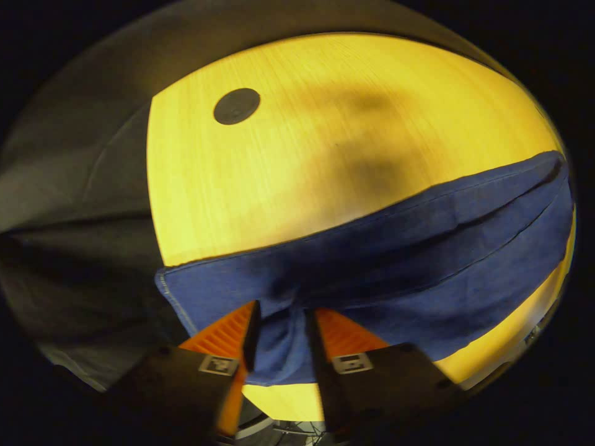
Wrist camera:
- closer one (the spot at pixel (269,287), the spot at pixel (425,284)): the spot at pixel (425,284)
- viewer distance to the spot at pixel (289,283): 6 inches
- the spot at pixel (275,299) camera range: 6 inches
